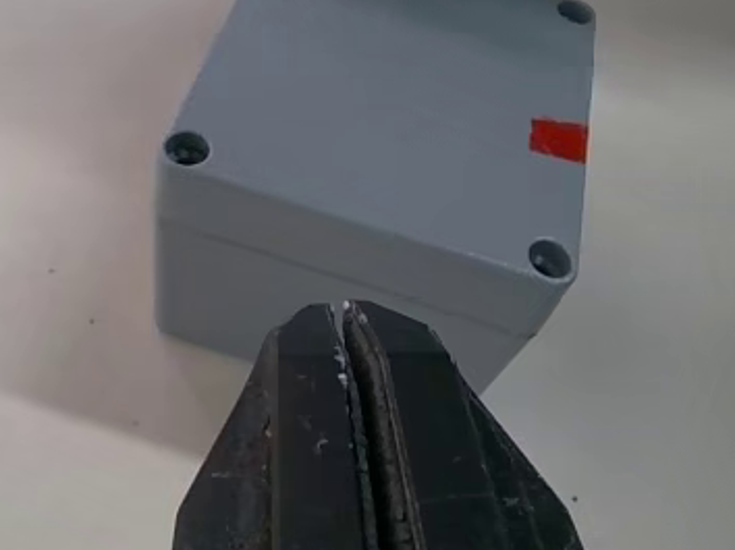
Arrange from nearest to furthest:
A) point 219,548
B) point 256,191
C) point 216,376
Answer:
point 219,548
point 256,191
point 216,376

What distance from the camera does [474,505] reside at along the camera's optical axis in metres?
0.065

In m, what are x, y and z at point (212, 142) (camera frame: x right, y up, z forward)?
(-0.026, 0.023, 0.136)

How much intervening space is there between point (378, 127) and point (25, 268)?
8.8 centimetres

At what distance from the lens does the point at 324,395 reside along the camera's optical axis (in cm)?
7.3

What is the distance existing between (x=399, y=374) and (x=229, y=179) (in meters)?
0.068

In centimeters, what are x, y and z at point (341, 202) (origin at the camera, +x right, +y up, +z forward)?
(-0.4, 1.2, 13.6)

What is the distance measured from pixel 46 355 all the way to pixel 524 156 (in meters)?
0.105

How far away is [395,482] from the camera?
0.066m

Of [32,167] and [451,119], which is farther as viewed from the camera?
[32,167]

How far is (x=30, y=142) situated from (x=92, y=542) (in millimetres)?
102

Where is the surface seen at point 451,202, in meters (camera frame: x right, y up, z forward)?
(0.014, 0.012, 0.141)

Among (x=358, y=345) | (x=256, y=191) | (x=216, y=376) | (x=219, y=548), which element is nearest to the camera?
(x=219, y=548)

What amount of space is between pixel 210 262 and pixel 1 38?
11.3 cm

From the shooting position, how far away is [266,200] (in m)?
0.134

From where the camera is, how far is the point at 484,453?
0.070 metres

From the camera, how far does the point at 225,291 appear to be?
0.518ft

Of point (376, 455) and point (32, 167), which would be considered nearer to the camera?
point (376, 455)

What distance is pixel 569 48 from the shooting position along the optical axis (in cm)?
17.1

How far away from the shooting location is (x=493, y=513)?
65 mm

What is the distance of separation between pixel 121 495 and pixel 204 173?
0.068 m

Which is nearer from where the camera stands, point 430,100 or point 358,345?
point 358,345

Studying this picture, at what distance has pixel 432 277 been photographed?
0.142m
